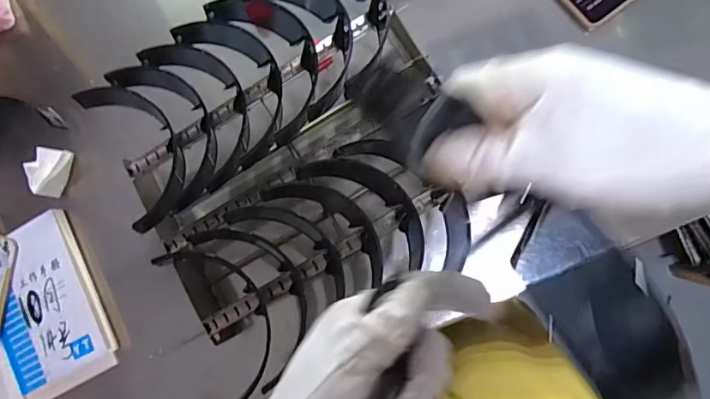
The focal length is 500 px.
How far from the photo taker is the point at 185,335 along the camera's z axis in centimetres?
53.2

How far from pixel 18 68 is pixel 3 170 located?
0.126 meters

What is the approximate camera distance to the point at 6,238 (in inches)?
20.85

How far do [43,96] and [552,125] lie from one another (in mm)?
570

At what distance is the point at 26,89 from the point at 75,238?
7.43 inches

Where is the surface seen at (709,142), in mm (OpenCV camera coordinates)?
(126, -21, 190)

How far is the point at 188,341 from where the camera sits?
529 mm

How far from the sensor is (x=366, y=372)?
0.235 m

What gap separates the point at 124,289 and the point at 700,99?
540 millimetres

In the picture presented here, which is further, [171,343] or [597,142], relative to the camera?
[171,343]

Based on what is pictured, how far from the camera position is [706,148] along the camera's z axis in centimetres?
19.0

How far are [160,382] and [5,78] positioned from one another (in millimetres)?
407

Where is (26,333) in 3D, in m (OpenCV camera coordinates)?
(-0.371, 0.151, 0.530)

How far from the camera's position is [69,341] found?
1.675ft

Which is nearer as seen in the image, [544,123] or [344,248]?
[544,123]

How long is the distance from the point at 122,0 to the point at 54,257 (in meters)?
0.378

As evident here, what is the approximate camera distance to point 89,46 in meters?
0.649

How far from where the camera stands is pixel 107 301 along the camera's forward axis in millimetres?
533

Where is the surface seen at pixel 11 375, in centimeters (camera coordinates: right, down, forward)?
(-38.6, 19.8, 52.9)

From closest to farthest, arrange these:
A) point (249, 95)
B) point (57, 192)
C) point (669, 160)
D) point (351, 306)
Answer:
1. point (669, 160)
2. point (351, 306)
3. point (249, 95)
4. point (57, 192)

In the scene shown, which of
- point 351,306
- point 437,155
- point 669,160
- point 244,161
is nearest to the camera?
point 669,160

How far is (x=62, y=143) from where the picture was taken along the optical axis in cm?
55.5

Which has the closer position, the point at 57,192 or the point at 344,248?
the point at 344,248
